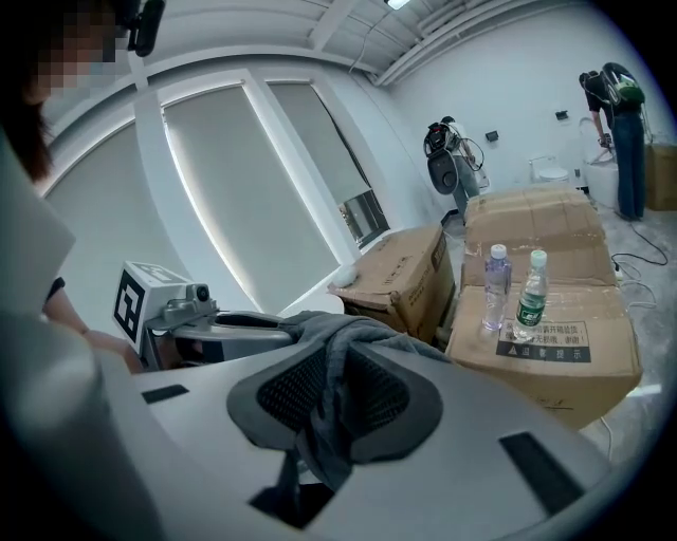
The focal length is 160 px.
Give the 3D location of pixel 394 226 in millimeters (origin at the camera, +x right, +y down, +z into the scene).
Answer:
(619, -451, 1784)

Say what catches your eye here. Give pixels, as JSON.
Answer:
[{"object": "box", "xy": [550, 354]}]

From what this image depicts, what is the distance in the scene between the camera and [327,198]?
1146 millimetres

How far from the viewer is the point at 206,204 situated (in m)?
0.842

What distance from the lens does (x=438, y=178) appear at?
1332 millimetres

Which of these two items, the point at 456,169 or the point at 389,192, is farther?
the point at 389,192

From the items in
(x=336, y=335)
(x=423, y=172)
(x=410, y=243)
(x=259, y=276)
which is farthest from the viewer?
(x=423, y=172)

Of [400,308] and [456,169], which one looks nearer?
[400,308]

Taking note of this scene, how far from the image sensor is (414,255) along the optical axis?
29.23 inches

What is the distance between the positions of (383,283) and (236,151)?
138.0cm

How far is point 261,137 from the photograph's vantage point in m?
1.040

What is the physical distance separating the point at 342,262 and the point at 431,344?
3.021ft

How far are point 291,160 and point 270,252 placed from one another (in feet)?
2.421

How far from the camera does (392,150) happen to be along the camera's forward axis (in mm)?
1637

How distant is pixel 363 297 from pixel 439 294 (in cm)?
45.5

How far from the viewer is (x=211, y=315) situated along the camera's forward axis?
0.138 m

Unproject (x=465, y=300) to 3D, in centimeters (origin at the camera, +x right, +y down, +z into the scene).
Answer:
(41.2, 11.6, 44.3)

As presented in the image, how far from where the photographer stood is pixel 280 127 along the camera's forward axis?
96.3 centimetres
